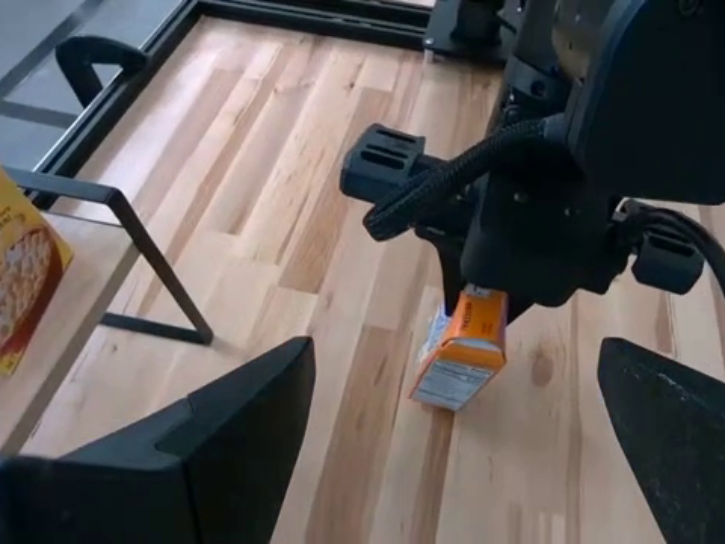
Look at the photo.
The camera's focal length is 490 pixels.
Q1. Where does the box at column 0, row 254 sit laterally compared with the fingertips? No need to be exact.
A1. Left 0.20 meters

